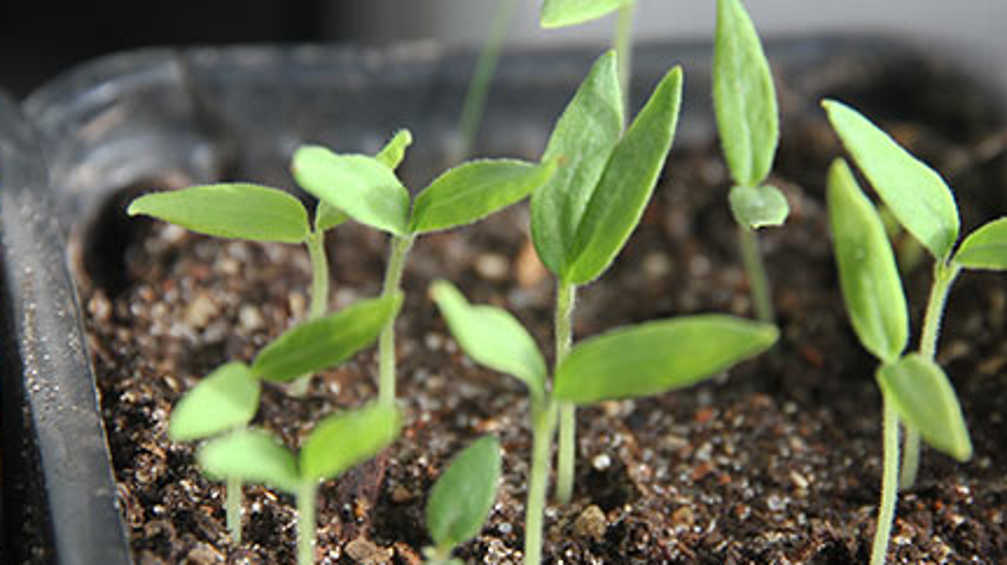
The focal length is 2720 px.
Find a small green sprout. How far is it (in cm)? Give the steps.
Pixel: (596, 201)
Opposite edges: (559, 500), (615, 57)
Size in the image = sqrt((615 - 559)^2 + (500 - 57)^2) = 447 px
True size: about 3.6 cm
Depth = focal length * true size / size in the image = 2720 * 3.6 / 447 = 21.9 cm
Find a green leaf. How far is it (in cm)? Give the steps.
Pixel: (578, 162)
Opposite edges: (545, 264), (613, 52)
Size in the image = sqrt((613 - 545)^2 + (264 - 52)^2) = 223 px
True size: about 1.8 cm
Depth = focal length * true size / size in the image = 2720 * 1.8 / 223 = 22.0 cm
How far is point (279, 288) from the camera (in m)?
0.268
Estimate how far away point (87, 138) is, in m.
0.271
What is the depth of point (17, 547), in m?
0.233
